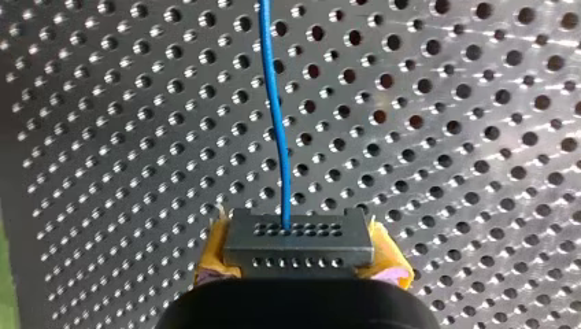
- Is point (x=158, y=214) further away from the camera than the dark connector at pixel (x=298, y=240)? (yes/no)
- yes
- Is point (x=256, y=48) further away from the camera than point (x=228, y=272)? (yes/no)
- yes
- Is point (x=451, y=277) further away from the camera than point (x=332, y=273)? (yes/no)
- yes
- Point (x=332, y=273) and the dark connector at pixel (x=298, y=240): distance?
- 1.3 centimeters
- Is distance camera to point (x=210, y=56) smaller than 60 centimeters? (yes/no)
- yes
